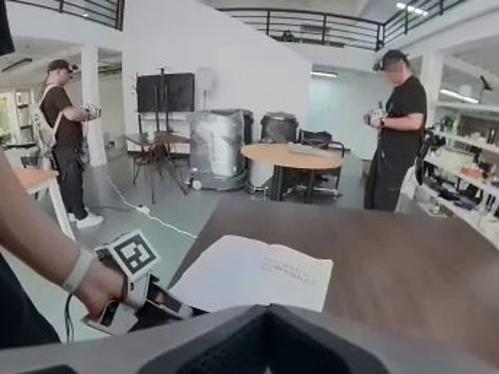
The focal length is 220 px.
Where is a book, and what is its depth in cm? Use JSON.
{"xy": [266, 268], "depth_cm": 50.4}
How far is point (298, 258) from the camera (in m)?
0.544
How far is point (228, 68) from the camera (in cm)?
367.6
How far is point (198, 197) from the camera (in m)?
2.731
